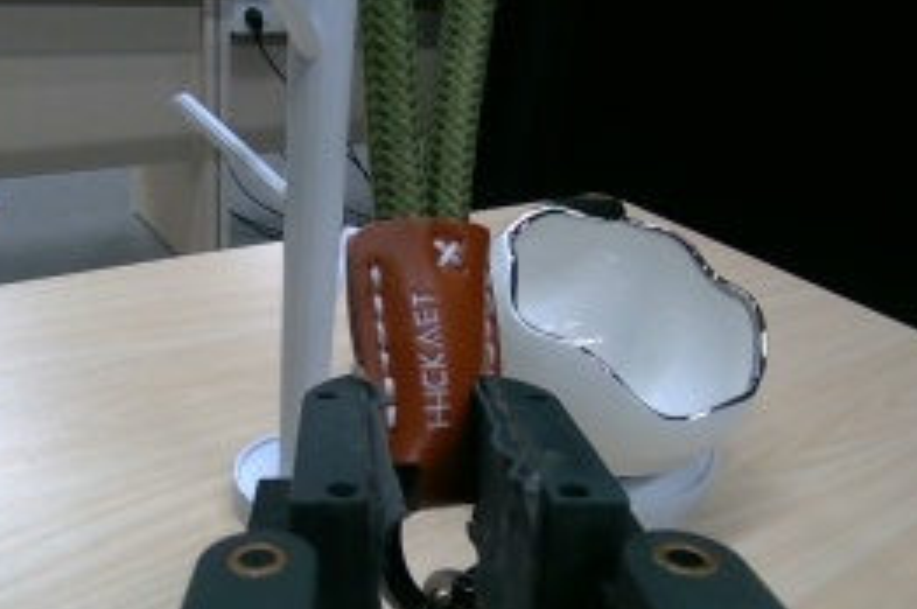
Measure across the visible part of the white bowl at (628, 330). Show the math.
True size: about 12.4 cm
Edges: (512, 226), (730, 429)
Apparent size = sqrt((730 - 512)^2 + (429 - 226)^2) = 298 px
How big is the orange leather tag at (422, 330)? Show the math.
True size: about 4.0 cm
Edges: (414, 222), (437, 501)
Apparent size = sqrt((437 - 414)^2 + (501 - 222)^2) = 280 px
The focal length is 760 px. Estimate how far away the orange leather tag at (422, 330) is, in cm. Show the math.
Depth = focal length * true size / apparent size = 760 * 4.0 / 280 = 10.9 cm
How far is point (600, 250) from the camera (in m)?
0.372
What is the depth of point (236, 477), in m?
0.322
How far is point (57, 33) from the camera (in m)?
1.441
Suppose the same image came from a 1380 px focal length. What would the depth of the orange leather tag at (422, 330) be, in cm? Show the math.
Depth = focal length * true size / apparent size = 1380 * 4.0 / 280 = 19.7 cm
